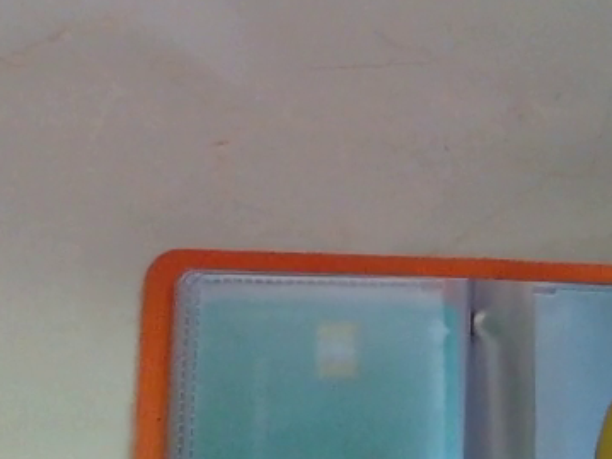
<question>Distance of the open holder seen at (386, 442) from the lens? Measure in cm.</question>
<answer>14.7 centimetres</answer>
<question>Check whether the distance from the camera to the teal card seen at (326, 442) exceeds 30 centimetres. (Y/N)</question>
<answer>N</answer>
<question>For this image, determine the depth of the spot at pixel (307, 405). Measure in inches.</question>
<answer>5.6 inches</answer>
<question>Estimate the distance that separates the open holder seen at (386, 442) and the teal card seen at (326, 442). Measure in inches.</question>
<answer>0.5 inches</answer>
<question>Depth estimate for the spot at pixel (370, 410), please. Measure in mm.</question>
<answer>147 millimetres</answer>
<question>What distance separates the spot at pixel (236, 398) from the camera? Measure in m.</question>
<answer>0.140 metres</answer>
